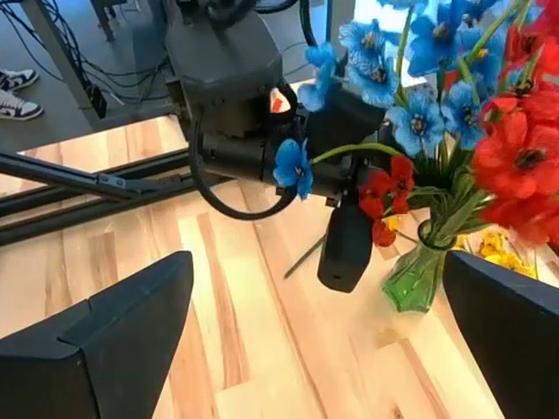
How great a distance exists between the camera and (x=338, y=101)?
233mm

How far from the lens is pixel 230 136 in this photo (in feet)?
0.88

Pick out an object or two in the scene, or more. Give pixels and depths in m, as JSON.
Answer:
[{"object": "green vase", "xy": [416, 276], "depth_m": 0.384}]

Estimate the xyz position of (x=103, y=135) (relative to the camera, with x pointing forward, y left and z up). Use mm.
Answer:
(651, 301, 126)

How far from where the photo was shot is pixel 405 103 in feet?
0.69

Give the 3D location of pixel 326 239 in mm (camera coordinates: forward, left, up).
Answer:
(238, -30, -19)

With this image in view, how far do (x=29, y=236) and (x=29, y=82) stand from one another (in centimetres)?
220.7

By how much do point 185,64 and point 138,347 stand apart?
172mm

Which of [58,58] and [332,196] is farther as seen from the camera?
[58,58]

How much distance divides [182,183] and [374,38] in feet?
1.32

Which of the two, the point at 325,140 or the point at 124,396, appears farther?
the point at 325,140

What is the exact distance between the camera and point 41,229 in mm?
532

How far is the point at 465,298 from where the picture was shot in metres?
0.09

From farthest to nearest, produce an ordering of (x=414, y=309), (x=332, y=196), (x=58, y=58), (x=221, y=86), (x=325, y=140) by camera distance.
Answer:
(x=58, y=58), (x=414, y=309), (x=332, y=196), (x=325, y=140), (x=221, y=86)

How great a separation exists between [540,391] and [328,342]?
1.214 ft

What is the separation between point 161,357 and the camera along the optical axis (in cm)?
8.7

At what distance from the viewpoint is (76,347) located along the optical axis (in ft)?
0.19

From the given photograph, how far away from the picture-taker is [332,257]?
0.23 meters
